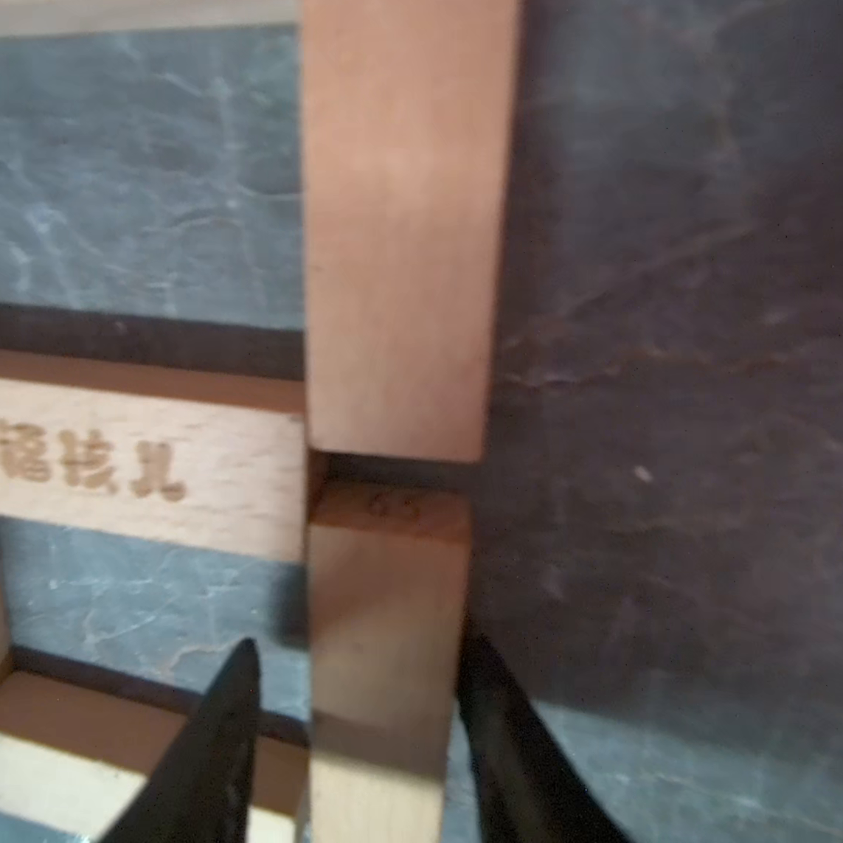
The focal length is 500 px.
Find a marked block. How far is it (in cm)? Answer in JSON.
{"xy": [389, 540], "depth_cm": 7.5}
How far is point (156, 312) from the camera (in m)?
0.087
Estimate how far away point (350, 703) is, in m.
0.086
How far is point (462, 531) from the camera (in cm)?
7.6
